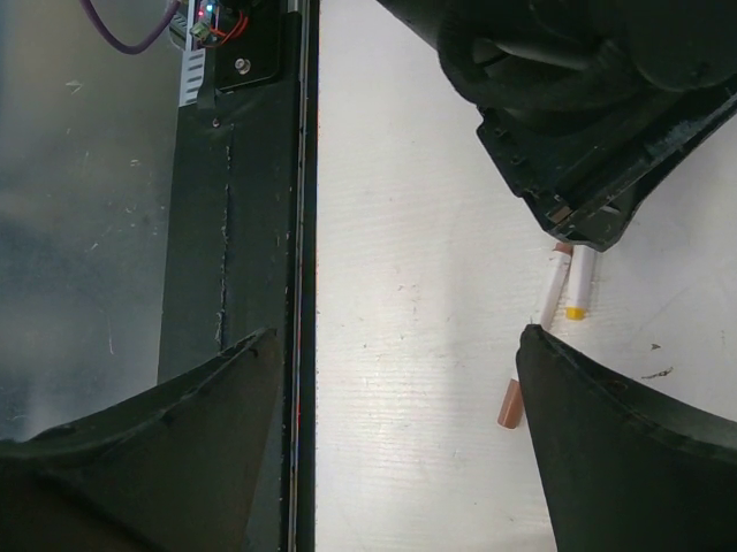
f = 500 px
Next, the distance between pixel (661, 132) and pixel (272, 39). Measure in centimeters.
The distance is about 35 centimeters.
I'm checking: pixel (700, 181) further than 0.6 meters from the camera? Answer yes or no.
No.
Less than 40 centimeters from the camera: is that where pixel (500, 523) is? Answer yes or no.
Yes.
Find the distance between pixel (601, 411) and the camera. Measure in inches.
Looks like 3 inches.
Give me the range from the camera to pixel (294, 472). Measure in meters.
0.37 meters.
